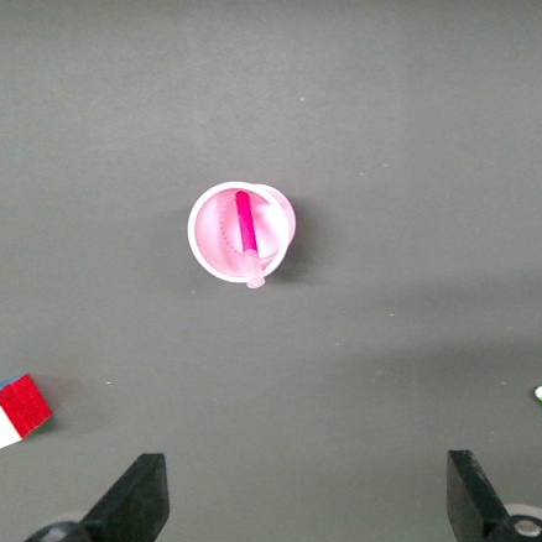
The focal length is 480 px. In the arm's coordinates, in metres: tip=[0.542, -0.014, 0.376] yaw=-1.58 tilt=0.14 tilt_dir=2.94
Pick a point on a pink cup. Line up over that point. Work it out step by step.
Pink cup: pixel (213, 225)
Going straight down, the gripper lands at: (338, 282)
Gap right in the image: about -0.126 m
Gap up in the image: about 0.068 m
Image right, in the arm's axes = (cos(yaw), sin(yaw)) = (cos(-1.58), sin(-1.58)) = (-0.009, -1.000)
Image up, in the arm's axes = (-sin(yaw), cos(yaw)) = (1.000, -0.009)
Move = gap right * image right + gap up * image up = -0.126 * (-0.009, -1.000) + 0.068 * (1.000, -0.009) = (0.069, 0.125) m
New position = tip + move = (0.542, -0.014) + (0.069, 0.125) = (0.611, 0.111) m
Length of the move = sqrt(0.069^2 + 0.125^2) = 0.143 m
Lined up already (within 0.02 m)? 0.143 >= 0.02, so no
